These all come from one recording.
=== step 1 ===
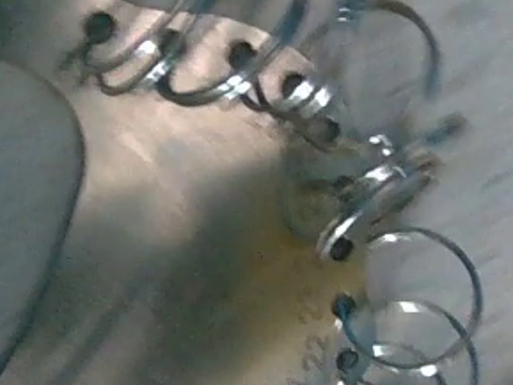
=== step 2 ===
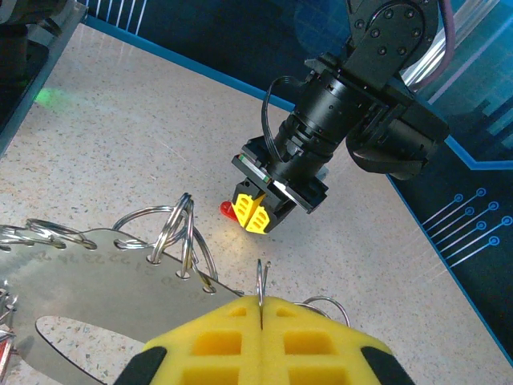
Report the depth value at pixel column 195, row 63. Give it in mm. 678 millimetres
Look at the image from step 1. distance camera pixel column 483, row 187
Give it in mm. 120 millimetres
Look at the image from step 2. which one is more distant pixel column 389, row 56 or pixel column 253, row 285 pixel column 253, row 285
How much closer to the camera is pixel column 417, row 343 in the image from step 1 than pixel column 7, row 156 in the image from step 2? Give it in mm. 170 millimetres
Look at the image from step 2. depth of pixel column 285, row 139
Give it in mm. 293 millimetres
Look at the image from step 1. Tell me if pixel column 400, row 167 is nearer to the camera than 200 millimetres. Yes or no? yes
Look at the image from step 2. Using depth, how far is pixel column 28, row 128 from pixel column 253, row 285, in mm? 290 millimetres
